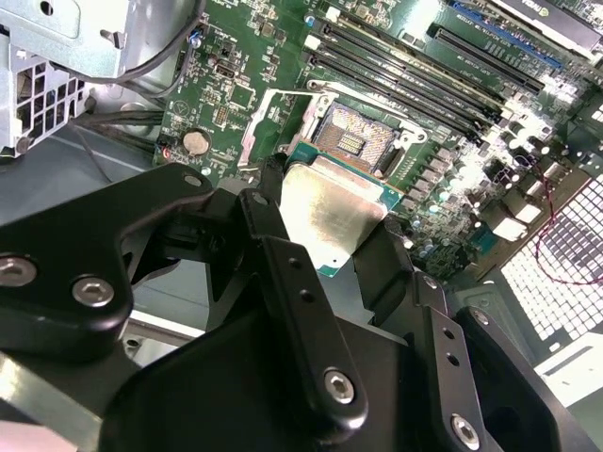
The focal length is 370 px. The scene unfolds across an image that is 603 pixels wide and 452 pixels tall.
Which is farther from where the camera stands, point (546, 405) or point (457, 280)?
point (457, 280)

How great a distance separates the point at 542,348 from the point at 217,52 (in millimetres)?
311

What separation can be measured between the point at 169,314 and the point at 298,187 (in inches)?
4.63

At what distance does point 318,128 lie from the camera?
11.42 inches

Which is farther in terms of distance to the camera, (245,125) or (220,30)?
(245,125)

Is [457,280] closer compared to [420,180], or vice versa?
[420,180]

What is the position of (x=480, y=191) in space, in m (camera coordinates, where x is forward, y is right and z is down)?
(0.321, 0.157, -0.027)

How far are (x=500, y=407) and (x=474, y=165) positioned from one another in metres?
0.25

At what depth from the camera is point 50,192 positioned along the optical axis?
24.8 centimetres

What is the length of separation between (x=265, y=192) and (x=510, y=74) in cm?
22.9

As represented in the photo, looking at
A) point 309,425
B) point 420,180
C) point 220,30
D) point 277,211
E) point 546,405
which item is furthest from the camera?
point 420,180

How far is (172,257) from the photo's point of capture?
0.11m

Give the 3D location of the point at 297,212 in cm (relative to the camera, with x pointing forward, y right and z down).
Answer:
(14.7, -0.1, -0.4)

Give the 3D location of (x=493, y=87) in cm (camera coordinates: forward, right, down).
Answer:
(27.0, 14.1, -10.0)

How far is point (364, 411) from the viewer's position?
0.06 m

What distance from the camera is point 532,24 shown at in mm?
185

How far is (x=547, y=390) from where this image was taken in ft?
0.30

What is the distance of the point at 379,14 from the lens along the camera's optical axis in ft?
0.81

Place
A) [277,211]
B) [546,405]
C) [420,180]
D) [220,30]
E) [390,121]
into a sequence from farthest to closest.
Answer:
[420,180]
[390,121]
[220,30]
[277,211]
[546,405]

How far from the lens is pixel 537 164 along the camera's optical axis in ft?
0.97

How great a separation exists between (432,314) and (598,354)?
22.2cm

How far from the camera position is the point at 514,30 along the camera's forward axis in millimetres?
214
